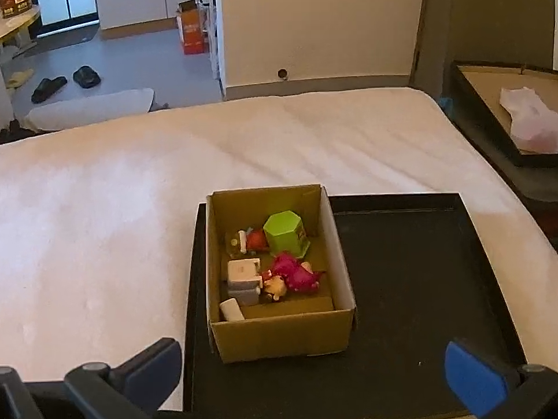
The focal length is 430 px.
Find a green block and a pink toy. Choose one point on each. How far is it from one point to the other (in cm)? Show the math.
Green block: pixel (287, 231), depth ≈ 55.9 cm
Pink toy: pixel (292, 273), depth ≈ 55.0 cm
Gap in the image plane ≈ 5.5 cm
Depth gap = 55.9 − 55.0 = 0.9 cm
Total distance = √(gap in the image plane² + depth gap²) = √(5.5² + 0.9²) = 5.6 cm
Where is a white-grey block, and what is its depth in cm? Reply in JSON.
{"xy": [243, 276], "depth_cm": 52.2}
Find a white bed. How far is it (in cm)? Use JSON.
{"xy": [31, 248], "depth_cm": 60.7}
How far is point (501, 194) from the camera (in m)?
0.74
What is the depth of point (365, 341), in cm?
52.6
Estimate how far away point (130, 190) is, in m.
0.72
